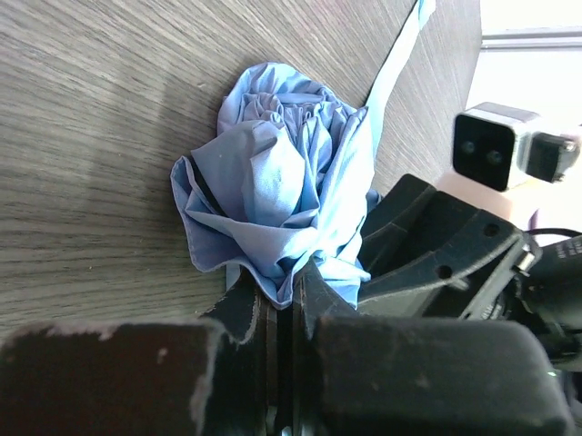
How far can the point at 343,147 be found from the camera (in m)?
0.128

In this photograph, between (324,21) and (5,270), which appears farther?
(324,21)

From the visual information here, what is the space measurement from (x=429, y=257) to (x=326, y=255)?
71mm

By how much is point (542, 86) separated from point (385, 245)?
26.10 inches

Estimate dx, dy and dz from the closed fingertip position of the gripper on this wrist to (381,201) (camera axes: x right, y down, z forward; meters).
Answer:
(0.058, -0.030, 0.068)

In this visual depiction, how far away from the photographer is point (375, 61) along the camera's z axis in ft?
0.868

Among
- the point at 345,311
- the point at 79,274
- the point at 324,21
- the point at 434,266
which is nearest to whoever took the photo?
the point at 345,311

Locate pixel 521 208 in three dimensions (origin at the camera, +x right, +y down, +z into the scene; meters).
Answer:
(0.124, -0.006, 0.190)

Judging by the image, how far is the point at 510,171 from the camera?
7.41 inches

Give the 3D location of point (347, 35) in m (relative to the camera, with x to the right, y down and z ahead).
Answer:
(0.035, -0.115, 0.221)

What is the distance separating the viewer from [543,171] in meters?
0.186

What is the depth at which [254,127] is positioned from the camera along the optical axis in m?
0.112

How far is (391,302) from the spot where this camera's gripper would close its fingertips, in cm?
5.3

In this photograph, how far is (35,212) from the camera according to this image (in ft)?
0.313

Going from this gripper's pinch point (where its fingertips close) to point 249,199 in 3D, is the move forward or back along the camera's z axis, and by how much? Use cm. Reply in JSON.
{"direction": "back", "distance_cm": 3.9}

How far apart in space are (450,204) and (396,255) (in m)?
0.041

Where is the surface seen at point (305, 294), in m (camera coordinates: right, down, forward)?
(0.004, 0.021, 0.098)

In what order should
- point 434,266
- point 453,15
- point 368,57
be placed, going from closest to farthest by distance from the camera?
point 434,266, point 368,57, point 453,15

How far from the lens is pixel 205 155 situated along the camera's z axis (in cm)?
12.2

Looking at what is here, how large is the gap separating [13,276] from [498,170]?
0.711 ft

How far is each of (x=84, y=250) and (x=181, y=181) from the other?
0.038 meters

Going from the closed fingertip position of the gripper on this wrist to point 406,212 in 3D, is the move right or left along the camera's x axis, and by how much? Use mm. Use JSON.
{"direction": "right", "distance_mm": 68}

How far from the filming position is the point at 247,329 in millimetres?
74

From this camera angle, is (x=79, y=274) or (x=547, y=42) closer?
(x=79, y=274)

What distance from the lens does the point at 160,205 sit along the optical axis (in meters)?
0.129

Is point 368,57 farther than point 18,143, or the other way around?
point 368,57

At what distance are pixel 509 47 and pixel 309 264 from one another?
772mm
